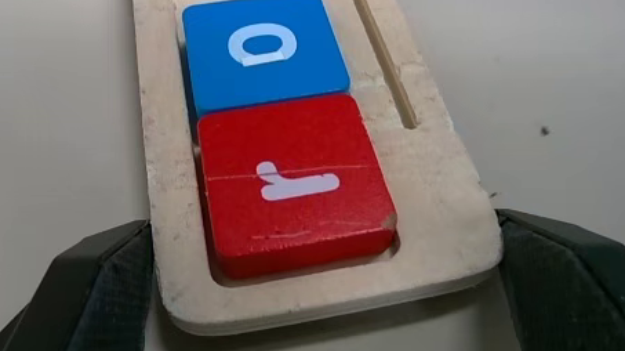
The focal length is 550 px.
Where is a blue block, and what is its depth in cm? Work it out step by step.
Pixel: (258, 50)
Edge pixels: (188, 62), (333, 36)
Size in pixels = √((333 - 188)² + (62 - 36)²) = 147 px
Physical size ≈ 3.1 cm
Distance from the camera = focal length × physical size / size in pixels = 550 × 3.1 / 147 = 11.6 cm
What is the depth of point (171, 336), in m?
0.099
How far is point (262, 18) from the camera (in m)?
0.118
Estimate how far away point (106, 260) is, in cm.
7.7
